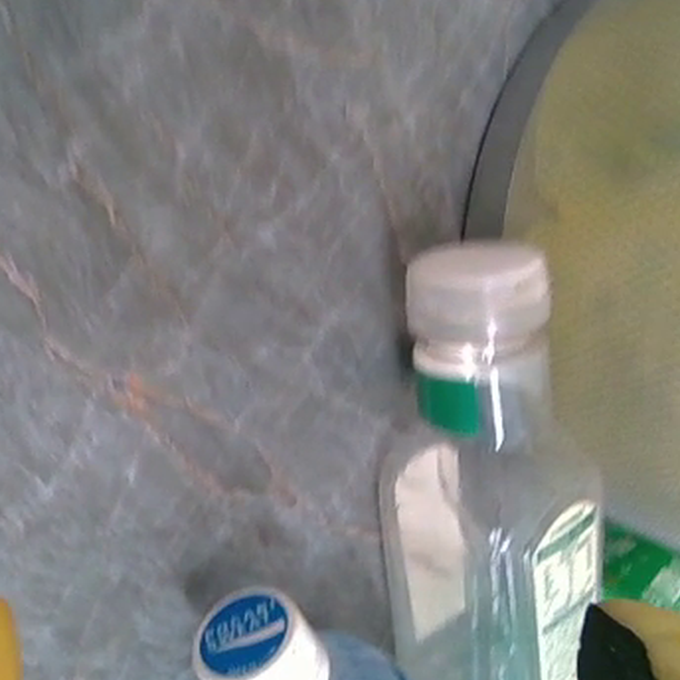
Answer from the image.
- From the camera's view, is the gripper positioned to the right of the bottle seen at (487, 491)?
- no
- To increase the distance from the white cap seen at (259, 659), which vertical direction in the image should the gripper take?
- up
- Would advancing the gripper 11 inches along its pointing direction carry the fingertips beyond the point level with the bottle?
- yes
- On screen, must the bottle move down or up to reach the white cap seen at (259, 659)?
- down
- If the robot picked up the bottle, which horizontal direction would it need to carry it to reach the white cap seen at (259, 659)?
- left
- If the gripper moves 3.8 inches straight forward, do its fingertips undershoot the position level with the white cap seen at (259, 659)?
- no
